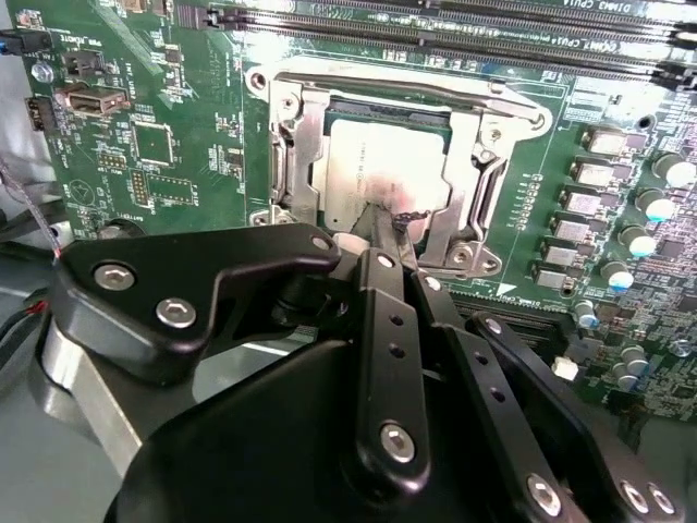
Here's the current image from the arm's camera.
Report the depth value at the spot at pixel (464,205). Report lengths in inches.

approximately 6.0in

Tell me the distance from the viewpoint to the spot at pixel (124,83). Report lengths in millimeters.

approximately 160mm

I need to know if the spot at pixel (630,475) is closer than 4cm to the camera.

no

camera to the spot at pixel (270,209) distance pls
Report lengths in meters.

approximately 0.170m

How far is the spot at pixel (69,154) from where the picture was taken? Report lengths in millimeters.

approximately 182mm

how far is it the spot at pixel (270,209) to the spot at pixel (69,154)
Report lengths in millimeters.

approximately 93mm

